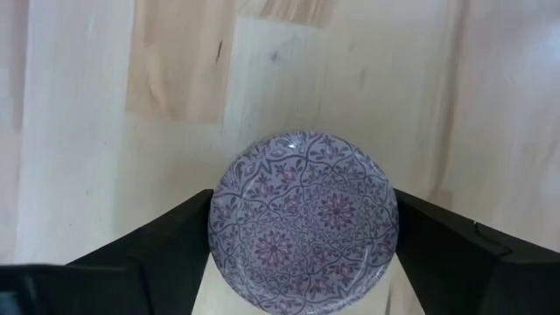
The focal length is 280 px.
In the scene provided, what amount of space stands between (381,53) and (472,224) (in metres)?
0.081

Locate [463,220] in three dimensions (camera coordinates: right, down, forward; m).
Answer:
(0.052, 0.018, 0.079)

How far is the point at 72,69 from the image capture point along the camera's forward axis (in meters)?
0.122

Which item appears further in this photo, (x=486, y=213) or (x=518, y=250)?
(x=486, y=213)

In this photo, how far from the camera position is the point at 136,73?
123mm

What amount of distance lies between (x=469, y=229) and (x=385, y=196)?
0.078ft

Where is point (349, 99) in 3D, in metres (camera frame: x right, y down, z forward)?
(0.032, -0.026, 0.127)

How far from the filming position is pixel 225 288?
133mm

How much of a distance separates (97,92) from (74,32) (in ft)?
0.087

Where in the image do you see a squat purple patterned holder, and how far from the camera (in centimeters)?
(304,218), 9.0 centimeters

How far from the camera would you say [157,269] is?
62mm

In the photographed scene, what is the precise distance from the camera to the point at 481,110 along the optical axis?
129mm

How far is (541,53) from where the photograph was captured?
0.127m

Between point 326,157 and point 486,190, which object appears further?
point 486,190

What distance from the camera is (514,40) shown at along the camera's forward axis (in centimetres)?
12.6

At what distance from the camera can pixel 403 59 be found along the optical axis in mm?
126

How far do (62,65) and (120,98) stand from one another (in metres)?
0.028

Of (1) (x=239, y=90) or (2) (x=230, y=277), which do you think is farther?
(1) (x=239, y=90)
